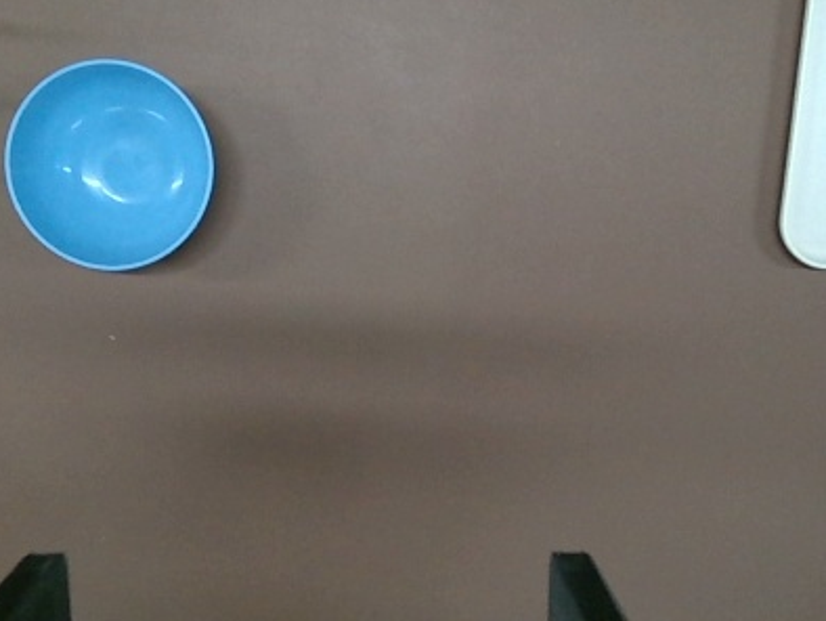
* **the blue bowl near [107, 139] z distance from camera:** 55.3 centimeters
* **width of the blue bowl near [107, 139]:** 13.2 centimeters
